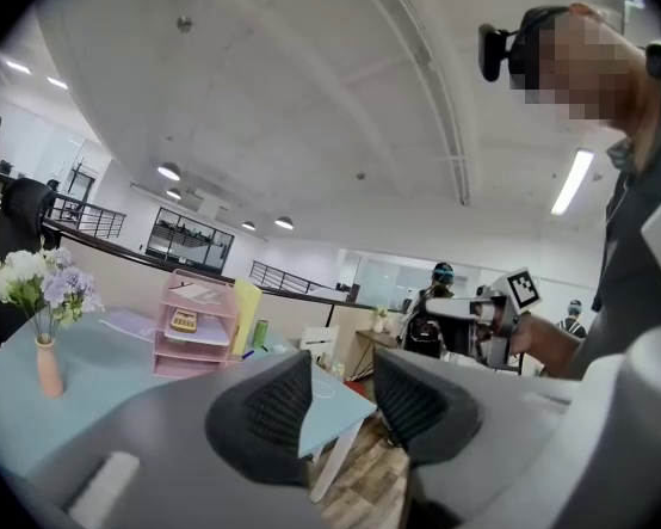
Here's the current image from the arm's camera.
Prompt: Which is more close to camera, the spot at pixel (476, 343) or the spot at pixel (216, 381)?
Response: The spot at pixel (216, 381)

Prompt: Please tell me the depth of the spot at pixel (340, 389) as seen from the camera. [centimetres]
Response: 67.5cm

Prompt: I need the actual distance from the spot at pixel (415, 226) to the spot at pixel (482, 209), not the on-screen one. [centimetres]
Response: 147.0cm

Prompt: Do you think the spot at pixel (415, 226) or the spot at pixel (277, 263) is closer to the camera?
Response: The spot at pixel (415, 226)

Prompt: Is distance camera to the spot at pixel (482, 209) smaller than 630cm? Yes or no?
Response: Yes

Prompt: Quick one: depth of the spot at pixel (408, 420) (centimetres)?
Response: 6.9cm

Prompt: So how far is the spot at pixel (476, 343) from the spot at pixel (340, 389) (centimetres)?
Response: 63.7cm

